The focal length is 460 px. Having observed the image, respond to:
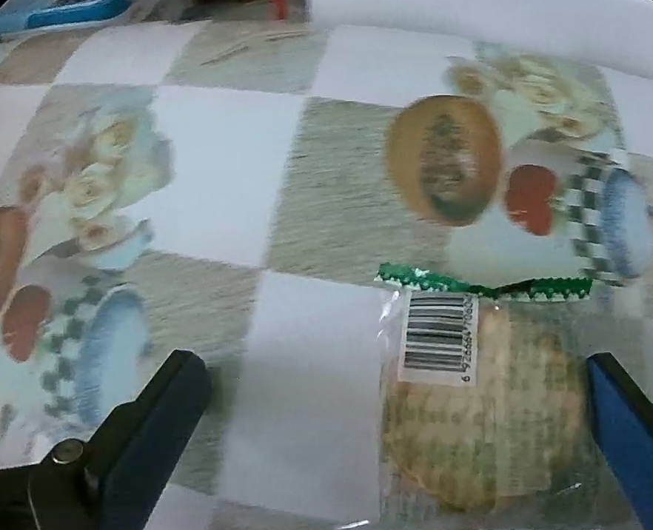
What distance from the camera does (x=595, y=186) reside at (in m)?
0.139

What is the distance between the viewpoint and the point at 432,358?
109 millimetres

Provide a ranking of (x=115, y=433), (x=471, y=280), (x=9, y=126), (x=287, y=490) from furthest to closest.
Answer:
(x=9, y=126)
(x=471, y=280)
(x=287, y=490)
(x=115, y=433)

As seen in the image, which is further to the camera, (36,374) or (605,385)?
(36,374)

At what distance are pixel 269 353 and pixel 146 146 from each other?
9.0cm

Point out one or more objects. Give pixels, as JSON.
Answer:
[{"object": "clear-wrapped cracker packet", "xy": [480, 423]}]

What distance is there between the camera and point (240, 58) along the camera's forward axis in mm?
172

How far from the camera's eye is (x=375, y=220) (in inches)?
5.45

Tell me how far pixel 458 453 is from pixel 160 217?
11.3cm

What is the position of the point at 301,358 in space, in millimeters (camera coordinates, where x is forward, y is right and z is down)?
(122, -7, 25)

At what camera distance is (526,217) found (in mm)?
136

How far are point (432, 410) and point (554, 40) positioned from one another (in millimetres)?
187

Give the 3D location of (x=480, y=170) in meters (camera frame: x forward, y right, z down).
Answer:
(0.143, 0.051, -0.031)

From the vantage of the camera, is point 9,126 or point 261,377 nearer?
point 261,377

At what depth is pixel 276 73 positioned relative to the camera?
0.545 ft

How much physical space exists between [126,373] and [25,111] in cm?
13.9

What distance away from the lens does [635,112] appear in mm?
153

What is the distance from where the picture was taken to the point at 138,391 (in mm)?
119
